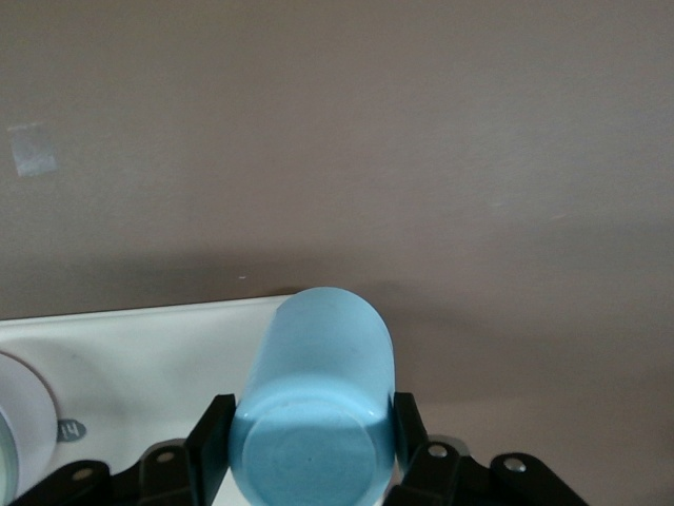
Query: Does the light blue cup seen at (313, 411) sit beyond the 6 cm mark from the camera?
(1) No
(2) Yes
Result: (2)
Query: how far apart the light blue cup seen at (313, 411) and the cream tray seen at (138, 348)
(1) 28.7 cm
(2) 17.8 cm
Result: (2)
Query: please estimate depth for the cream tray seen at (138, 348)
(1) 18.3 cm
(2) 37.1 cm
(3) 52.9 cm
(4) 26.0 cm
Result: (4)
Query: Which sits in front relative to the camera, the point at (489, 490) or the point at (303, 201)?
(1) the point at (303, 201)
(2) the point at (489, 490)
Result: (2)
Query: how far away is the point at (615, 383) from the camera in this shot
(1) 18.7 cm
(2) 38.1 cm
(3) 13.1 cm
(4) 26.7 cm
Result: (4)
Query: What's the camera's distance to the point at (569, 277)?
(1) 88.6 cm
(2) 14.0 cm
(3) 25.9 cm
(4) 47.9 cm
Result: (3)
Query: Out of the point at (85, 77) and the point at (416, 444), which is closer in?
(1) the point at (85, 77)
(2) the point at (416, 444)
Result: (2)
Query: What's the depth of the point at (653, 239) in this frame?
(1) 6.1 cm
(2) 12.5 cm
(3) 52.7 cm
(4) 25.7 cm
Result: (4)
